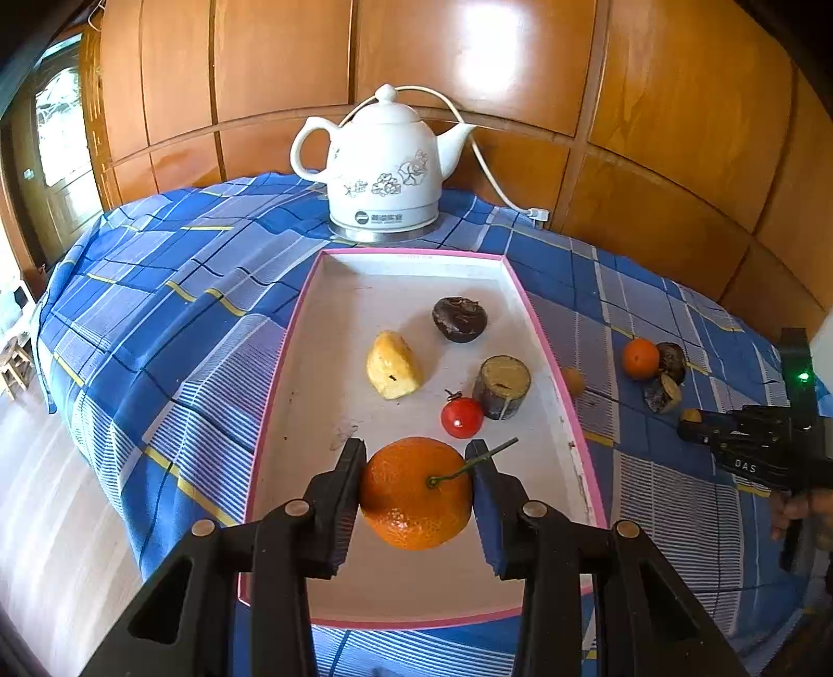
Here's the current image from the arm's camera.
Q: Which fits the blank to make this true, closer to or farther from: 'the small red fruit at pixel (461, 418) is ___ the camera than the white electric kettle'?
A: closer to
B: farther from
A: A
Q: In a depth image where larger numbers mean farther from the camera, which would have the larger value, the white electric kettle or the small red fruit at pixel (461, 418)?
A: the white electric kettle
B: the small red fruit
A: A
